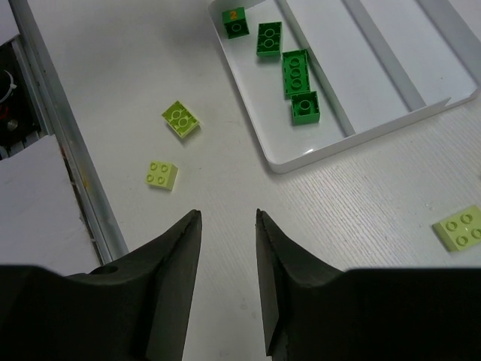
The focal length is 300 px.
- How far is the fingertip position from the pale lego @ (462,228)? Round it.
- It measures 27 centimetres.
